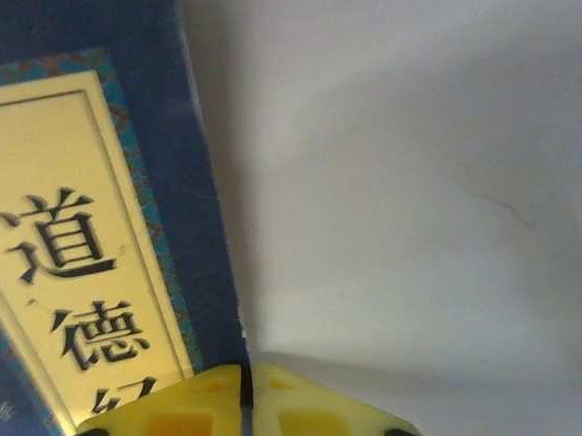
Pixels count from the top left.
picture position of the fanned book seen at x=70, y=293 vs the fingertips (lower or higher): higher
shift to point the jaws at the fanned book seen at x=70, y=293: 3 cm to the left / 3 cm up
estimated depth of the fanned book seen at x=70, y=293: 7 cm
